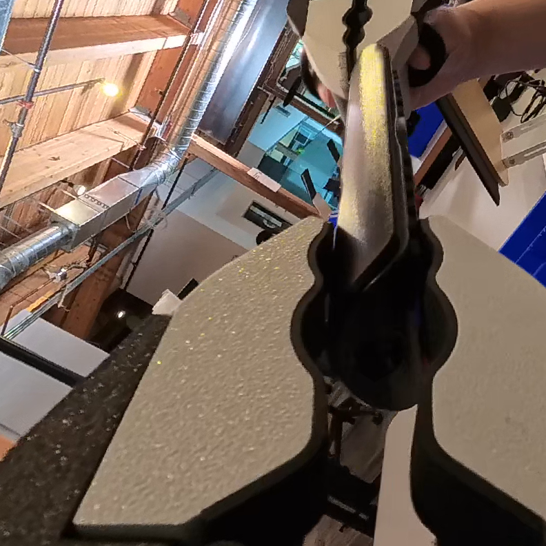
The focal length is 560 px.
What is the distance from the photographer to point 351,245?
120mm

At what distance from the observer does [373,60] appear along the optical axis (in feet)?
0.566

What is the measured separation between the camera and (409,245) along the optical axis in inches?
4.39

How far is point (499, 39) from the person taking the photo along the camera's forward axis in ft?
1.213

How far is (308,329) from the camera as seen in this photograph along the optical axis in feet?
0.326

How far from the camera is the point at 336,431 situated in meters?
3.556
